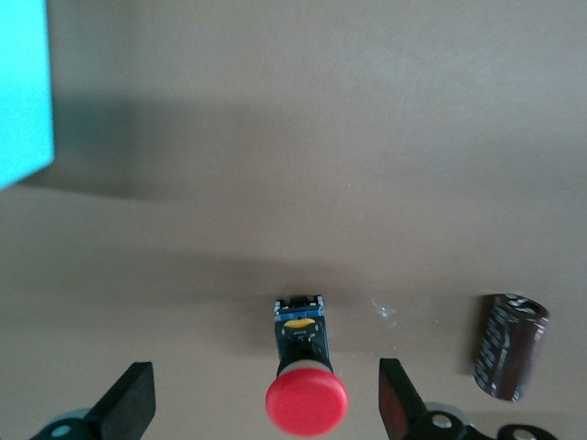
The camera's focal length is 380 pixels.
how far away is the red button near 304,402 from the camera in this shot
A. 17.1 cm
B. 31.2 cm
A.
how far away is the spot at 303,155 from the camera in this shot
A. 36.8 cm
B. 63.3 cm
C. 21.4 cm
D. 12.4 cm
C.
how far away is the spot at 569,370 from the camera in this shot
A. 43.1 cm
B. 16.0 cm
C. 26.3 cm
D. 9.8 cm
C.
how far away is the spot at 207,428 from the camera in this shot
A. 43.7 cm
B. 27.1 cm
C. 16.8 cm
B.
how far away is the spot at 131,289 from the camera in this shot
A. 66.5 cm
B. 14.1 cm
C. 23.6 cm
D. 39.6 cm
C.
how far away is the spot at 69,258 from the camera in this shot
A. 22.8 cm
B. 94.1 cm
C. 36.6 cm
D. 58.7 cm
A.
